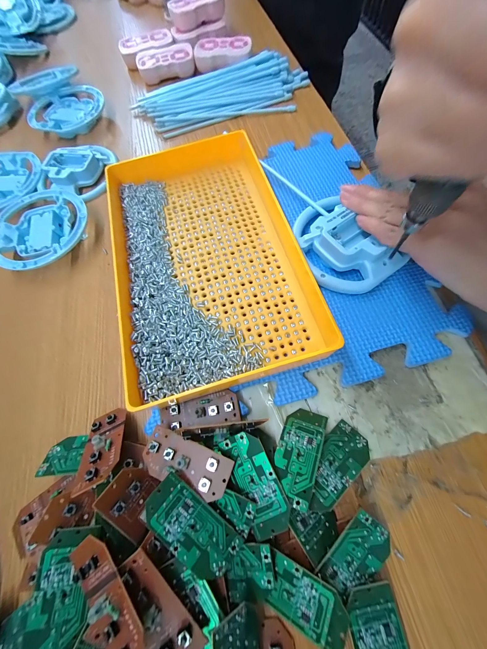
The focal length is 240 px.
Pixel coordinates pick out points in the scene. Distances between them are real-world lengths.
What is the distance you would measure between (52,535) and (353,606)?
180 mm

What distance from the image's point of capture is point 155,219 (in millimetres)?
241

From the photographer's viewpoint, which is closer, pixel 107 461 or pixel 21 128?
pixel 107 461

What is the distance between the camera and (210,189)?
25.5cm

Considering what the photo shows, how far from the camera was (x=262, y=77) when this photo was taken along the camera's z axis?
333 mm

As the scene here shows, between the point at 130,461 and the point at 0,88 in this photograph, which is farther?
the point at 0,88

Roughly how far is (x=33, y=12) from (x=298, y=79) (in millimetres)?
527

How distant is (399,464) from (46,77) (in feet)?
2.202

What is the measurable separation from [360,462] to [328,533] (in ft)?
0.158

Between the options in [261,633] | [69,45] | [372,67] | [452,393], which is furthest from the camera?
[372,67]

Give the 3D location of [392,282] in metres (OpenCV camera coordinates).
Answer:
(0.133, -0.038, 0.212)

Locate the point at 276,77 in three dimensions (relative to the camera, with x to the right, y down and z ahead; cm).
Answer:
(4.6, -34.5, 33.4)

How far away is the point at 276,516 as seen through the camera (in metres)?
0.148

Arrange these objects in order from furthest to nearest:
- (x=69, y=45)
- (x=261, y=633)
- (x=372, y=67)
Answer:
1. (x=372, y=67)
2. (x=69, y=45)
3. (x=261, y=633)

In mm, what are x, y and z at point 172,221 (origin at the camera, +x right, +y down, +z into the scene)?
(-72, -105, 243)

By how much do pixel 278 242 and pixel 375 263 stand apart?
0.280ft

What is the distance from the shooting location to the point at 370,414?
18.2 cm

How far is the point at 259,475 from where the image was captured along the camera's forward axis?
0.155 meters

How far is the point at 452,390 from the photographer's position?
0.184 meters

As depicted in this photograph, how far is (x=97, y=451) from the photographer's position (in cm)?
16.2

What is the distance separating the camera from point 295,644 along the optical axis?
0.458ft

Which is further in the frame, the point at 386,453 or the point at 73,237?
the point at 73,237

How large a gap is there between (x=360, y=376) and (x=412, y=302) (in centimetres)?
8.2
